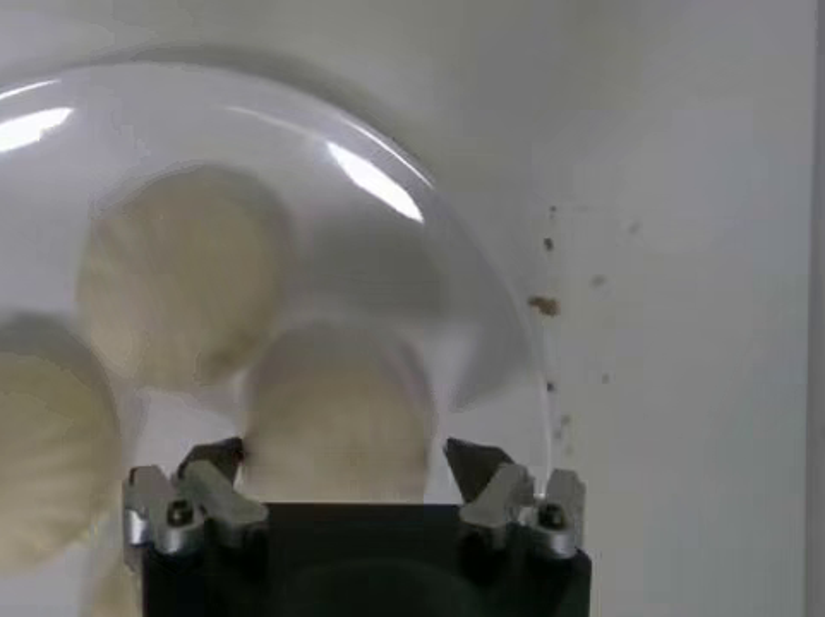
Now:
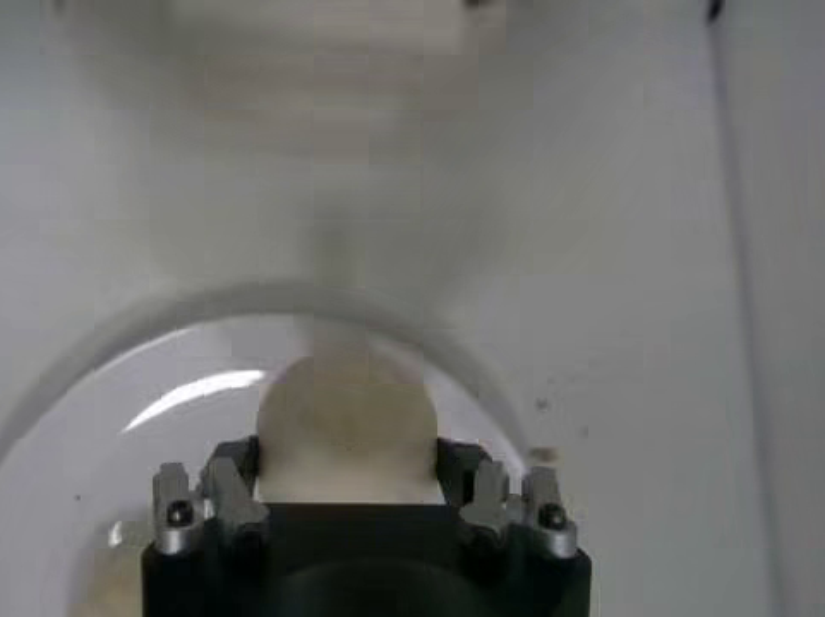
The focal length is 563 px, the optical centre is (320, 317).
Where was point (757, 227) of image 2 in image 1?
out of view
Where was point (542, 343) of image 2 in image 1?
[621, 136]
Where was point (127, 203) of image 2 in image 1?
out of view
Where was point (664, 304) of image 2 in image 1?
[798, 94]
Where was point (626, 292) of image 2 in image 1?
[745, 73]
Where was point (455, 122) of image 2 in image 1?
out of view
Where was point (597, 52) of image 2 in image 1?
out of view
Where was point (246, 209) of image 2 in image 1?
out of view
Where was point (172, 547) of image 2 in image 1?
on the gripper
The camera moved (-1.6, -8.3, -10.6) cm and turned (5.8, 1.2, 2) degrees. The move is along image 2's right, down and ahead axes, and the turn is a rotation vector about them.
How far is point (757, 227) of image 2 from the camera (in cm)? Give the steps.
In image 1: out of view, so can't triangulate
Depth by eye ≈ 37.9 cm
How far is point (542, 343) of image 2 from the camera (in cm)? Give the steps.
In image 1: (621, 136)
Lens distortion: small
Without the rotation = (621, 136) rotated by (-5.8, -1.2, -2) degrees = (593, 189)
Parallax in y = 189 - 343 = -154 px
Pixels from centre = 189 - 317 = -128 px
Depth = (focal length × move down - pixels from centre × move ahead) / parallax = (563 × (-8.3) - (-128) × (-10.6)) / (-154) = (-4672.9 - 1356.8) / (-154) = -6029.7 / (-154) = 39.2 cm
